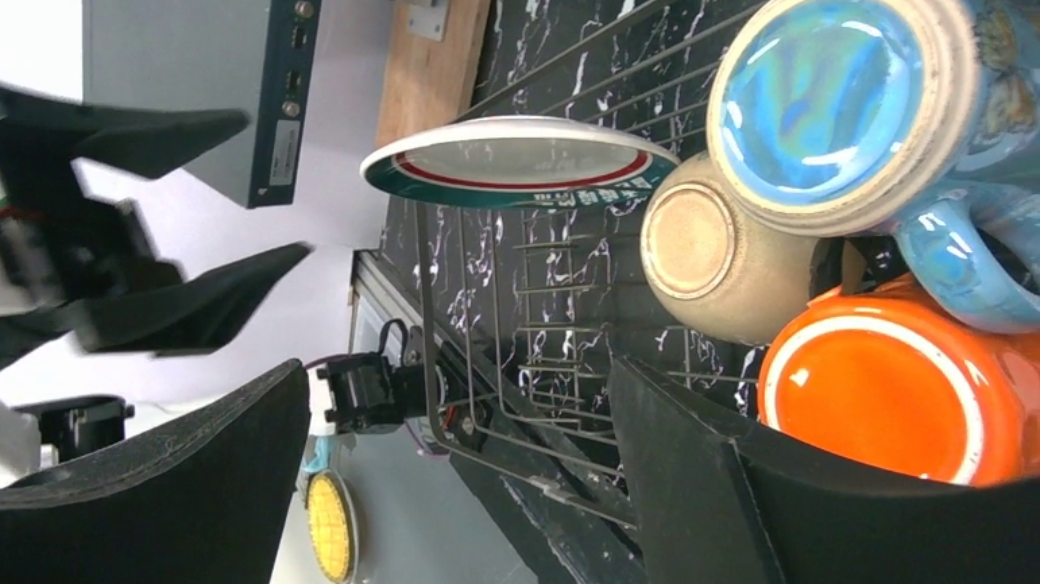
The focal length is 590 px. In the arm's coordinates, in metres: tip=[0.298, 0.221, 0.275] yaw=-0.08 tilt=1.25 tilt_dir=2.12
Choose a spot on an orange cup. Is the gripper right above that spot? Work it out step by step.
Orange cup: pixel (899, 389)
Spot straight below the gripper: (784, 333)
Gap right in the image ≈ 0.039 m
Gap up in the image ≈ -0.017 m
Image right, in the arm's axes = (cos(yaw), sin(yaw)) = (cos(-0.08), sin(-0.08)) = (0.997, -0.080)
Image up, in the arm's axes = (-sin(yaw), cos(yaw)) = (0.080, 0.997)
Move = gap right × image right + gap up × image up = 0.039 × (0.997, -0.080) + (-0.017) × (0.080, 0.997) = (0.038, -0.020) m
Goal = tip + move = (0.298, 0.221) + (0.038, -0.020) = (0.336, 0.201) m
Length of the move = √(0.038² + (-0.020)²) = 0.043 m
Lined up (within 0.02 m)? 0.043 ≥ 0.02, so no
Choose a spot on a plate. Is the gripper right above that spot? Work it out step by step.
Plate: pixel (502, 162)
Spot straight below the gripper: (784, 333)
Gap right in the image ≈ -0.204 m
Gap up in the image ≈ 0.105 m
Image right, in the arm's axes = (cos(yaw), sin(yaw)) = (cos(-0.08), sin(-0.08)) = (0.997, -0.080)
Image up, in the arm's axes = (-sin(yaw), cos(yaw)) = (0.080, 0.997)
Move = gap right × image right + gap up × image up = -0.204 × (0.997, -0.080) + 0.105 × (0.080, 0.997) = (-0.195, 0.121) m
Goal = tip + move = (0.298, 0.221) + (-0.195, 0.121) = (0.103, 0.342) m
Length of the move = √((-0.195)² + 0.121²) = 0.229 m
Lined up (within 0.02 m)? 0.229 ≥ 0.02, so no
